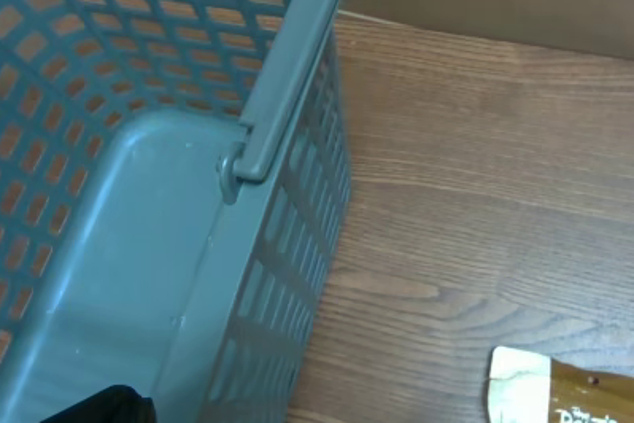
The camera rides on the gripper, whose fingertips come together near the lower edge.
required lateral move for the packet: right
